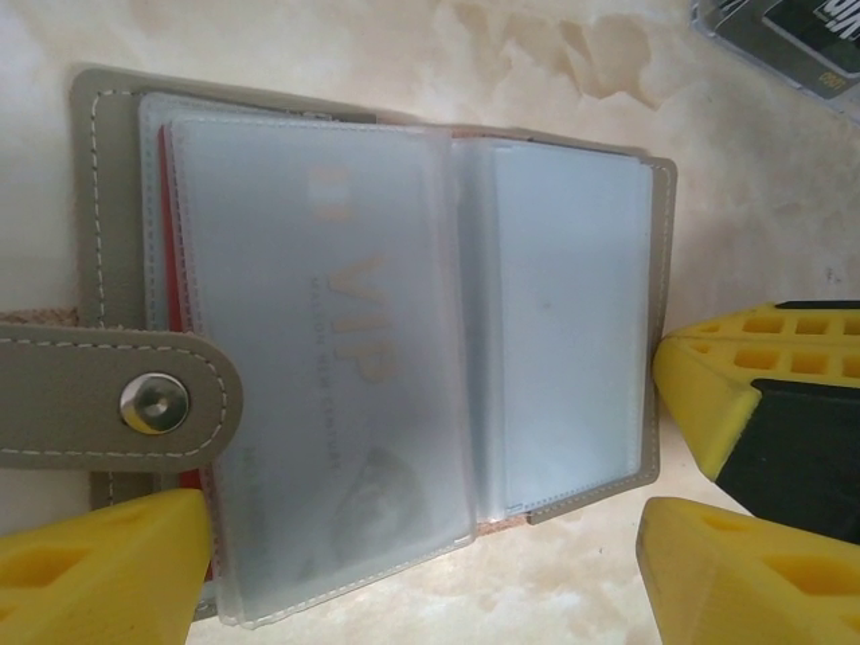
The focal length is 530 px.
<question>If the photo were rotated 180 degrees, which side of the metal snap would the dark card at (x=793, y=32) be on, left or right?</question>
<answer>left</answer>
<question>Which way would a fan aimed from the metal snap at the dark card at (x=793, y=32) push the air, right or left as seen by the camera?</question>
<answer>right</answer>
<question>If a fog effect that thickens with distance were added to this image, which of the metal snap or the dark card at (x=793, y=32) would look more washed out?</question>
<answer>the dark card</answer>
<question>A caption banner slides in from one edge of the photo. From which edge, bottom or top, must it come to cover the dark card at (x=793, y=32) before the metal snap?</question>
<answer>top</answer>
